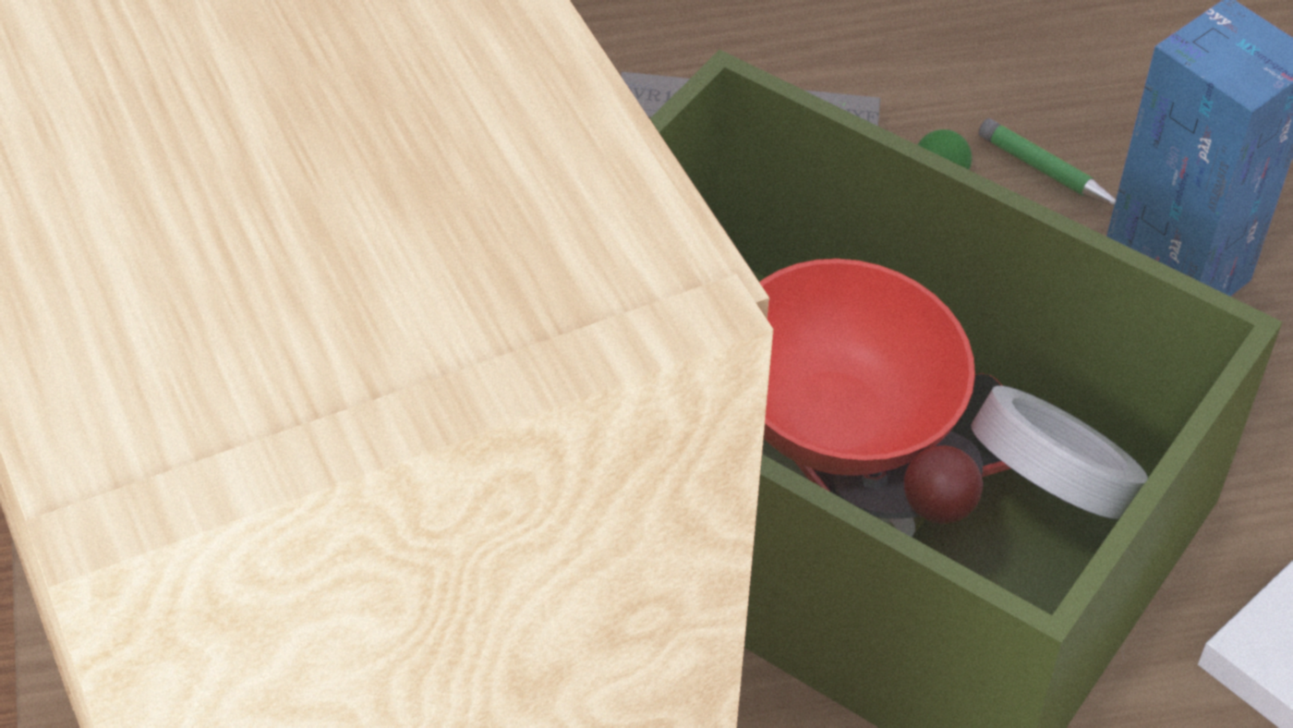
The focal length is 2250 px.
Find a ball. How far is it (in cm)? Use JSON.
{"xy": [943, 484], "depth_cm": 121.2}
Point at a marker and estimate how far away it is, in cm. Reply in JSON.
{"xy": [1043, 161], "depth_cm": 155.8}
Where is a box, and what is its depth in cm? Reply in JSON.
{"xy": [1209, 148], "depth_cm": 136.6}
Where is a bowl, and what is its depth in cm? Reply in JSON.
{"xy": [861, 367], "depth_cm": 132.8}
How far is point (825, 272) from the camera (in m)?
1.312
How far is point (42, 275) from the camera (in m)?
0.478
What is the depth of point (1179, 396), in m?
1.332
